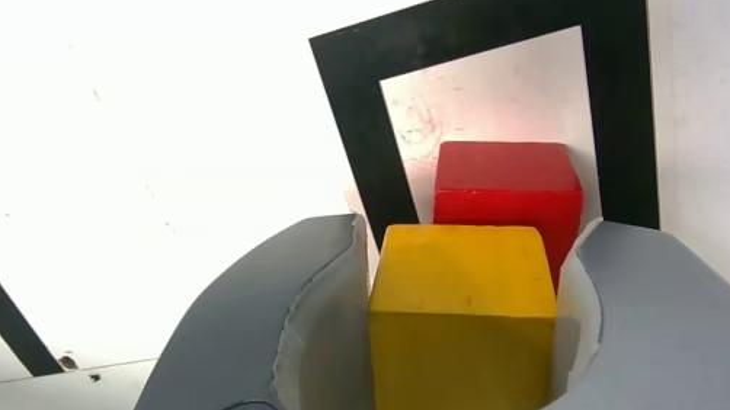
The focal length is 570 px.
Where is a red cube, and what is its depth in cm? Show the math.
Position in the image: (511, 192)
Endpoints: (435, 199), (581, 217)
Size in the image = √((581 - 435)² + (217 - 199)²) = 147 px
Actual size ≈ 3.9 cm
Distance = focal length · actual size / size in the image = 570 · 3.9 / 147 = 15.1 cm
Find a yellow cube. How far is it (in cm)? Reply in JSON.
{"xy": [463, 330], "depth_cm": 11.9}
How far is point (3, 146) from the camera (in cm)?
21.3
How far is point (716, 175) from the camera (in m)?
0.180
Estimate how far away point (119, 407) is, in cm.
28.2
